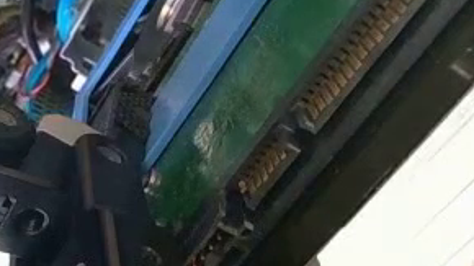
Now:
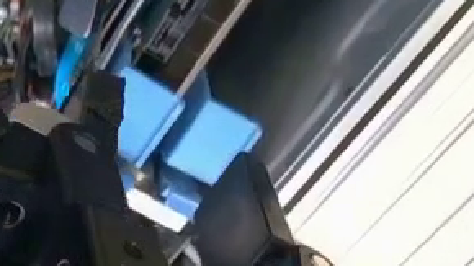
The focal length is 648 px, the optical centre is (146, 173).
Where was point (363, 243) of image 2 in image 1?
hidden
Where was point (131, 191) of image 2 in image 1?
hidden
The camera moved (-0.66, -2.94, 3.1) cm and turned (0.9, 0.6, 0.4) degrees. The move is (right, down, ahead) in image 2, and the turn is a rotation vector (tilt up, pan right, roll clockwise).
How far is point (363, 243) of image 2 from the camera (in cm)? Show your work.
In image 1: hidden, so can't triangulate
Depth by eye ≈ 43.2 cm
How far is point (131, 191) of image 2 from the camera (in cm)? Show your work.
In image 1: hidden, so can't triangulate
Depth by eye ≈ 21.9 cm
